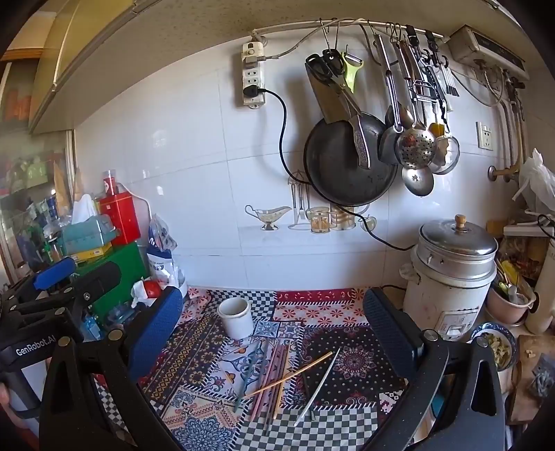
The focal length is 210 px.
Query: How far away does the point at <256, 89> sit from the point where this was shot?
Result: 452 mm.
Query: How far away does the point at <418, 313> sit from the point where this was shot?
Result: 400 mm.
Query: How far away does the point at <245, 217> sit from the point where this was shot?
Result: 621 mm.
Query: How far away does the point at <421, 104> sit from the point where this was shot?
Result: 357 mm.
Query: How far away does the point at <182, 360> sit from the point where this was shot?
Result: 456 mm.
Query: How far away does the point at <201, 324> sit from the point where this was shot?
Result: 600 mm.
